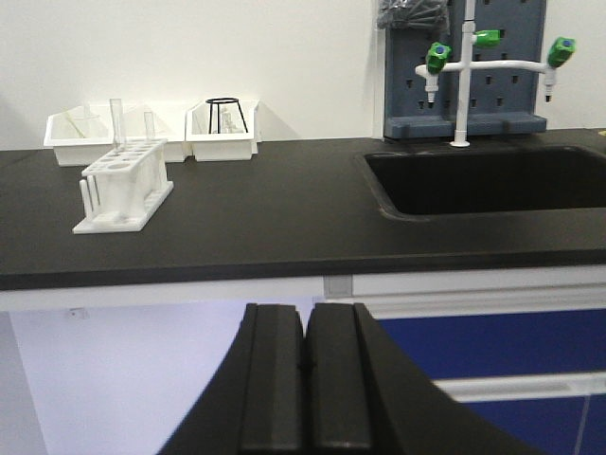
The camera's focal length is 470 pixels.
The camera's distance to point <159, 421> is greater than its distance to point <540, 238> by 44 centimetres.
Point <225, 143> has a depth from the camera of 109 centimetres.
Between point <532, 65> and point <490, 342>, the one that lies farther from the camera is point <532, 65>.
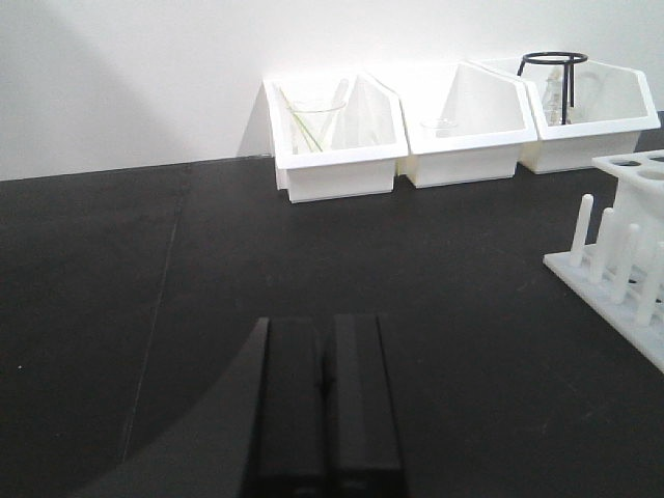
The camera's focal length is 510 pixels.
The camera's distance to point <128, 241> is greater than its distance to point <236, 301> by 12 centimetres.
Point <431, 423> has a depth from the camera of 8 centimetres.
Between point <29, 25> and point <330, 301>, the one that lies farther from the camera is point <29, 25>.
